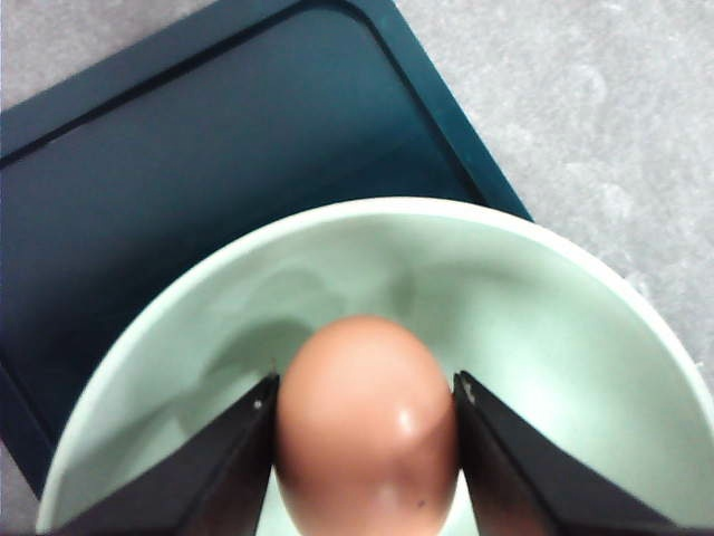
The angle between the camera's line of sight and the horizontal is 82°.
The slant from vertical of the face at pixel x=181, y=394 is 20°.
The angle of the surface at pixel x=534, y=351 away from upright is 24°.
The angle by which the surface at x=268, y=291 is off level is 72°.
